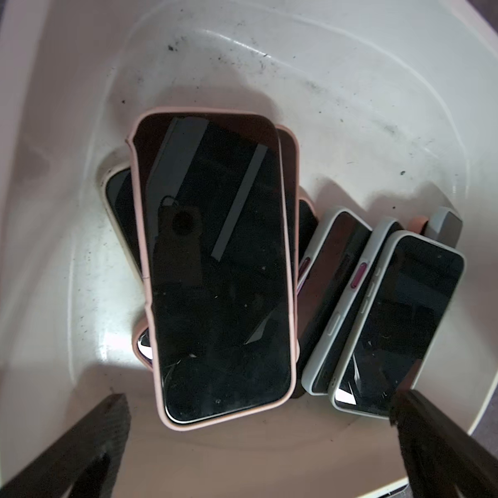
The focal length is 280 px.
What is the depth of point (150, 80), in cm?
15.1
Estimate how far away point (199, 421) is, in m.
0.146
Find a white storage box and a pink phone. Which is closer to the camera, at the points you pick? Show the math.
White storage box: pixel (421, 120), depth: about 23.0 cm
Pink phone: pixel (206, 164), depth: about 13.6 cm
Comparison: 13.6 < 23.0
Closer to the camera: pink phone
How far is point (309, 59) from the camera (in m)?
0.183
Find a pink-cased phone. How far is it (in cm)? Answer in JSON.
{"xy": [220, 419], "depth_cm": 14.8}
